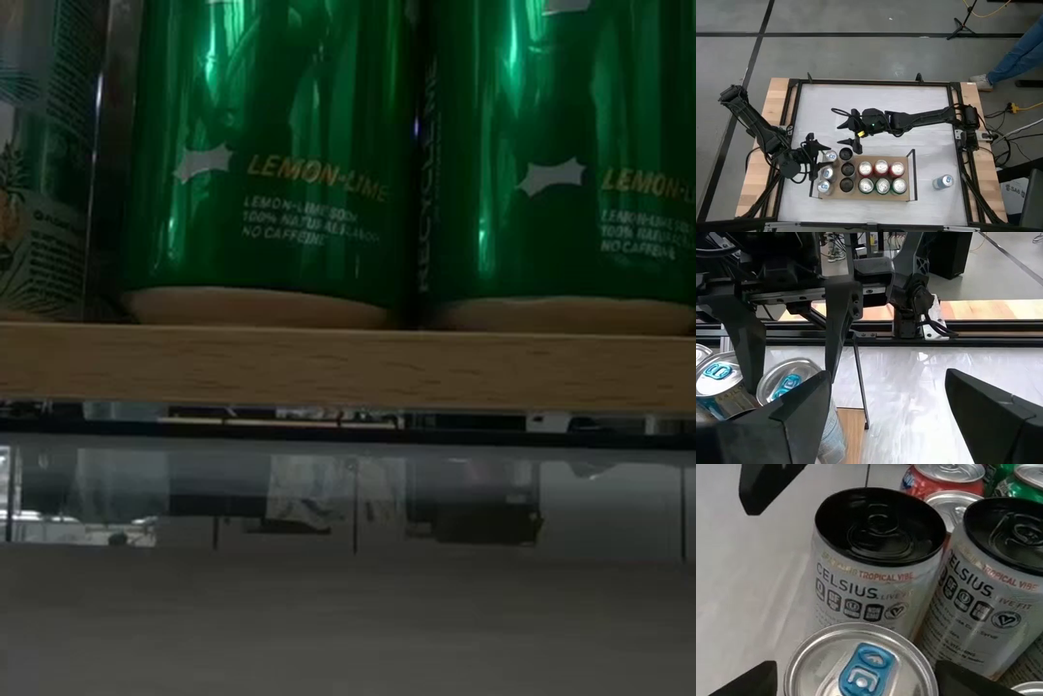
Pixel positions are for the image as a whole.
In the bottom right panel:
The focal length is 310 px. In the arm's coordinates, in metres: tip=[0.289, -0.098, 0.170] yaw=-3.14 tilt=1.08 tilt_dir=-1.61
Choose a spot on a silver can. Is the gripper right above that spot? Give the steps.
Silver can: pixel (857, 682)
Going straight down, the gripper lands at: (852, 673)
Gap right in the picture ≈ -0.001 m
Gap up in the picture ≈ -0.011 m
Picture right, in the arm's axes = (cos(yaw), sin(yaw)) = (cos(-3.14), sin(-3.14)) = (-1.000, -0.002)
Picture up, in the arm's axes = (-sin(yaw), cos(yaw)) = (0.002, -1.000)
Move = gap right * picture right + gap up * picture up = -0.001 * (-1.000, -0.002) + (-0.011) * (0.002, -1.000) = (0.001, 0.011) m
New position = tip + move = (0.289, -0.098) + (0.001, 0.011) = (0.290, -0.087) m
Length of the move = sqrt(0.001^2 + 0.011^2) = 0.011 m
Lined up (within 0.02 m)? 0.011 < 0.02, so yes
